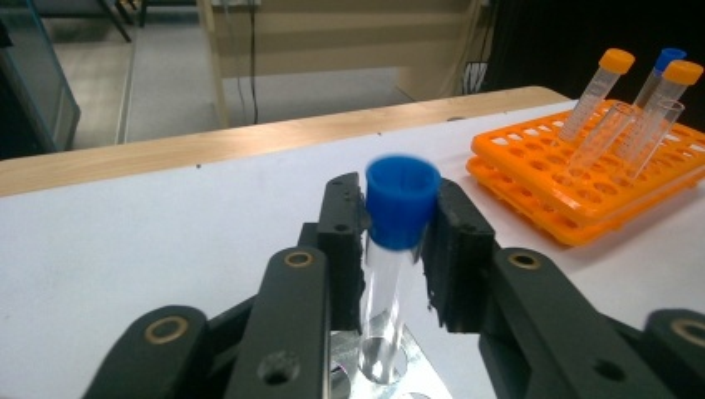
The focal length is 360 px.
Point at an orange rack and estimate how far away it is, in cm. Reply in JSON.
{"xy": [584, 206], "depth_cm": 25.9}
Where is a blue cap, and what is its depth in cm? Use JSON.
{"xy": [677, 55], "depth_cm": 29.4}
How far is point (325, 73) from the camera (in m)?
2.374
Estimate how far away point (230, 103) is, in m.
1.556
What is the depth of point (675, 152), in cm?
33.5
